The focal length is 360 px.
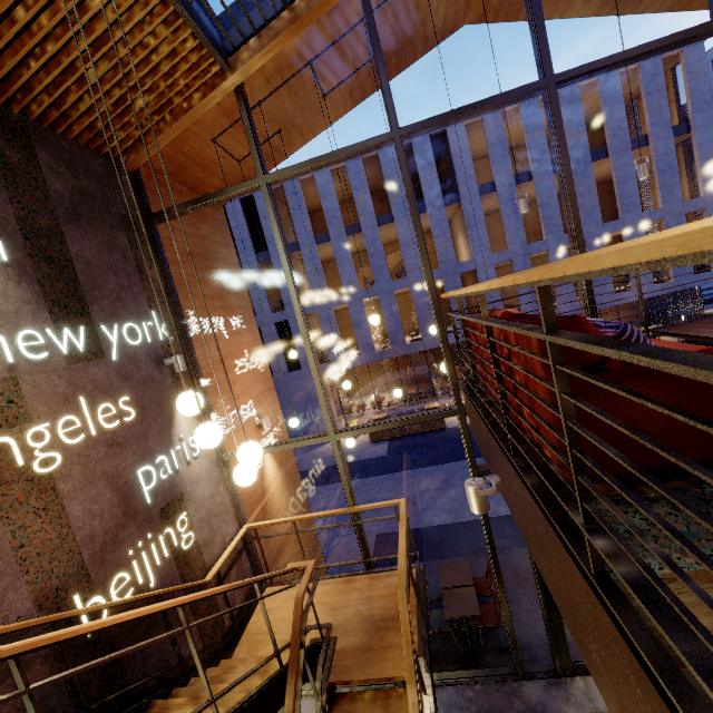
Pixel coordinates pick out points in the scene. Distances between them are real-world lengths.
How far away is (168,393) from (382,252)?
1834 cm

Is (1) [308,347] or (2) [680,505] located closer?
(2) [680,505]

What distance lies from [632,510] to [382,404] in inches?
950

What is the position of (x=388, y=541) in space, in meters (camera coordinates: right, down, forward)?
(0.95, 5.57, 10.70)

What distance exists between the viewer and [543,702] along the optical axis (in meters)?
5.41

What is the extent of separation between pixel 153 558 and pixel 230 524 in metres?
1.66

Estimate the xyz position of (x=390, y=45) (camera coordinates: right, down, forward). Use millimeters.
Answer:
(619, -5671, 6492)

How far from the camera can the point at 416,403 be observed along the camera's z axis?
23656 mm

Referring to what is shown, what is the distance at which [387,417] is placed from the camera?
21453 millimetres

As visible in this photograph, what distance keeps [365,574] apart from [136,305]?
5386 millimetres

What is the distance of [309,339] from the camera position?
5.46 m

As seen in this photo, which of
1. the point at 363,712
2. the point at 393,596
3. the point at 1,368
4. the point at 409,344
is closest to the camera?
the point at 1,368

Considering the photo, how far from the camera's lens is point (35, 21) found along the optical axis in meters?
3.36

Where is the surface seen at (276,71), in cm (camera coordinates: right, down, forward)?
(-125, -448, 561)

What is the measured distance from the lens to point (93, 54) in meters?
3.81

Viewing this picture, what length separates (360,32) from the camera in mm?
5832

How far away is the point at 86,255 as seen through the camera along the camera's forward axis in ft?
14.3

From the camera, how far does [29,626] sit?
111 inches

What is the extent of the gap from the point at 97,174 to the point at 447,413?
5904 mm

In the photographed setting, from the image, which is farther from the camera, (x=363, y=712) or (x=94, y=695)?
(x=363, y=712)

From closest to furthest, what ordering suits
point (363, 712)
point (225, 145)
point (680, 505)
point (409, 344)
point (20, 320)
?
1. point (680, 505)
2. point (20, 320)
3. point (363, 712)
4. point (225, 145)
5. point (409, 344)

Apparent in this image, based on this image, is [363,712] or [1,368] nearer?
[1,368]

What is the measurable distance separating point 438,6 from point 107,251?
22.6ft
